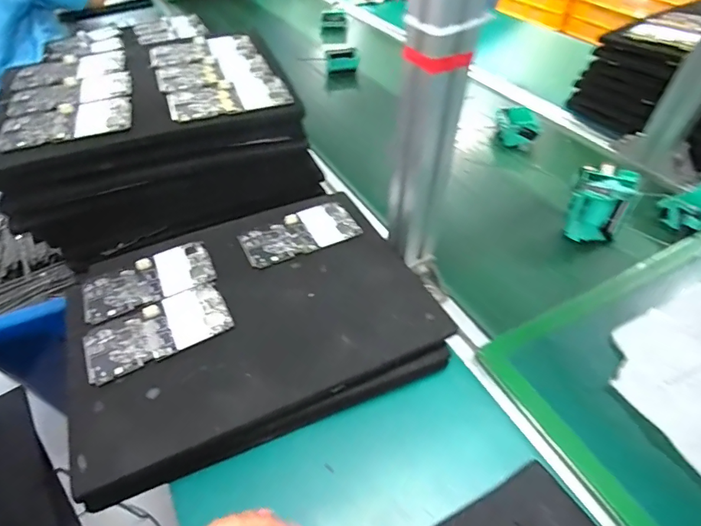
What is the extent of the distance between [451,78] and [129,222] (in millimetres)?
402

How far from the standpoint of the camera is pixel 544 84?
1517 mm

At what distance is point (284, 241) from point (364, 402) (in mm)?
195

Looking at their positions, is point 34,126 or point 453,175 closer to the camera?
point 34,126

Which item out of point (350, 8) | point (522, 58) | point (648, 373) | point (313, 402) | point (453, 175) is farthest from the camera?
point (522, 58)

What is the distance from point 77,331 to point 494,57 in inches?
61.57

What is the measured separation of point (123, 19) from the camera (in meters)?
1.148

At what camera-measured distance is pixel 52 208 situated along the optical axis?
43.0 cm

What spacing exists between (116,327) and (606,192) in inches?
22.36

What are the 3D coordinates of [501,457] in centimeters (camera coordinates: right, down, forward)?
(12.7, 16.6, 36.9)

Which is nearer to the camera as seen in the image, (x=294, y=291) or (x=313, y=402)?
(x=313, y=402)

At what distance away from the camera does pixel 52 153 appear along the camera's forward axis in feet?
1.309

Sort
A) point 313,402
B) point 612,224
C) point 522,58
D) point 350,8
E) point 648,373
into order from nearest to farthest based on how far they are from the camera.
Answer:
point 313,402 < point 648,373 < point 612,224 < point 350,8 < point 522,58

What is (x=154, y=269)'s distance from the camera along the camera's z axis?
44.4cm

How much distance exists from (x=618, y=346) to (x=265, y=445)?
354 mm

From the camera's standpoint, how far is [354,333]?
1.306 ft

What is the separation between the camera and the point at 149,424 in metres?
0.335

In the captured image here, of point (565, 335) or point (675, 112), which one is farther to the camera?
point (675, 112)

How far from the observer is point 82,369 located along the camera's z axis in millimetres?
363

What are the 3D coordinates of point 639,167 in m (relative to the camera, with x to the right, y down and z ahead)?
(0.429, -0.142, 0.663)

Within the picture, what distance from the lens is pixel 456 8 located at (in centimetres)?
29.3

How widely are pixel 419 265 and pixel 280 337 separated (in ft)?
0.605

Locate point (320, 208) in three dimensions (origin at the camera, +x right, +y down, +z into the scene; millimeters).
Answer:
(-39, -66, 514)
